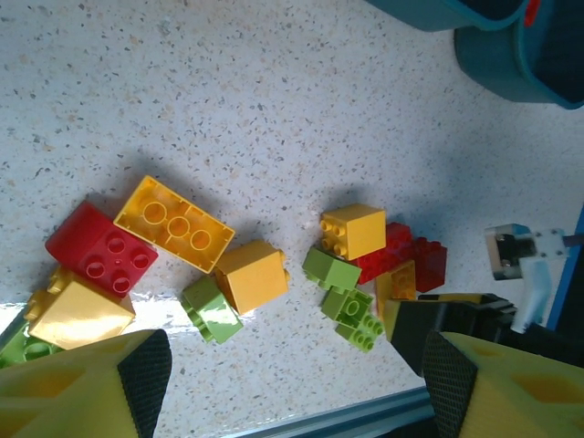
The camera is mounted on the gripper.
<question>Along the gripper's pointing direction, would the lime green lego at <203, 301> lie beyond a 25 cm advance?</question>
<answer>No.</answer>
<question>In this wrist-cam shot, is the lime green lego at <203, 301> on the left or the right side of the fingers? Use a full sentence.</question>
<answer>To line up with the lime green lego at <203, 301>, the gripper must shift left.</answer>
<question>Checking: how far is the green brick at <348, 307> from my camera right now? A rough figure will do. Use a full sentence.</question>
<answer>The picture puts the green brick at <348, 307> at a depth of 29 cm.</answer>
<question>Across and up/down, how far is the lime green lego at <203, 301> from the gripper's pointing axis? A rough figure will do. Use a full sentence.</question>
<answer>The sideways and vertical offset from the gripper's axis to the lime green lego at <203, 301> is 6 cm to the left and 7 cm down.</answer>
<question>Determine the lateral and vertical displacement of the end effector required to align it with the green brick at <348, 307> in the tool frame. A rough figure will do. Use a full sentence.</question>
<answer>To line the gripper up with the green brick at <348, 307> in its own frame, it should move 4 cm to the right and 13 cm down.</answer>
